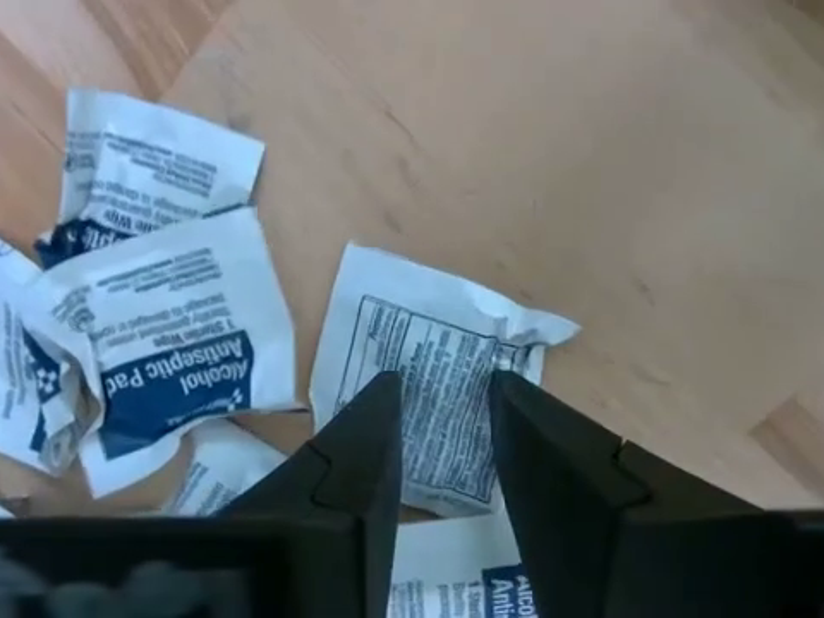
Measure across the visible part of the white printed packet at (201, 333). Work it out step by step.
Actual size ≈ 4.4 cm
Opposite edges: (86, 377), (285, 302)
Size in the image = √((285 − 86)² + (377 − 302)²) = 213 px
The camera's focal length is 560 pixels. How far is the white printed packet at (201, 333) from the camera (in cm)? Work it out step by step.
Depth = focal length × actual size ÷ size in the image = 560 × 4.4 ÷ 213 = 11.6 cm
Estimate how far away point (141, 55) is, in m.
0.112
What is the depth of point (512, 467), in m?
0.100
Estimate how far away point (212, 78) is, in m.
0.111
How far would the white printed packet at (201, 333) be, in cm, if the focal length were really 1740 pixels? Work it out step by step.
Depth = focal length × actual size ÷ size in the image = 1740 × 4.4 ÷ 213 = 35.9 cm
